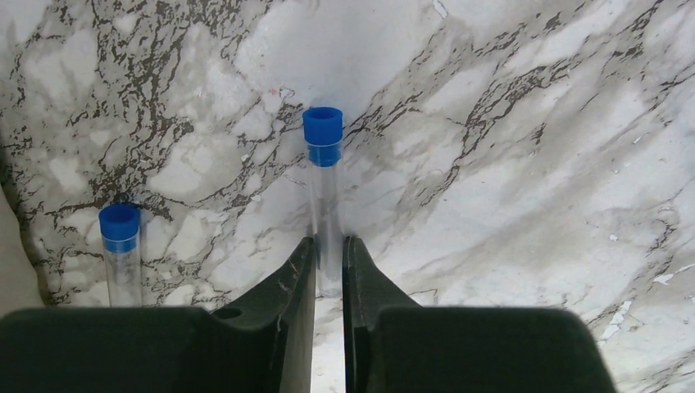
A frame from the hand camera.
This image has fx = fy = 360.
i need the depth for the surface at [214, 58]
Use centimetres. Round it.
11 centimetres
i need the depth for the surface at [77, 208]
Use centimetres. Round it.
14 centimetres
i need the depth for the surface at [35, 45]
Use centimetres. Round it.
11 centimetres
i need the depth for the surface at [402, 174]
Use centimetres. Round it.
13 centimetres
